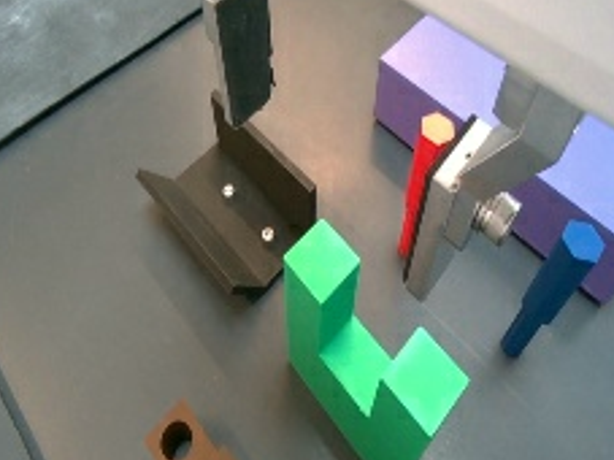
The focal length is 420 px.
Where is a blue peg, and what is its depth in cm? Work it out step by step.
Location: (547, 288)
Endpoints: (513, 356), (593, 224)
Size in pixels = sqrt((593 - 513)^2 + (356 - 224)^2) = 154 px
Real size: about 9.7 cm
Depth = focal length * real size / size in pixels = 420 * 9.7 / 154 = 26.5 cm
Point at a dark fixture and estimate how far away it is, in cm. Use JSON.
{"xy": [228, 207], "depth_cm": 36.4}
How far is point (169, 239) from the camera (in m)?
0.36
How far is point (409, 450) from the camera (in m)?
0.21
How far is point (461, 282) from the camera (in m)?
0.34
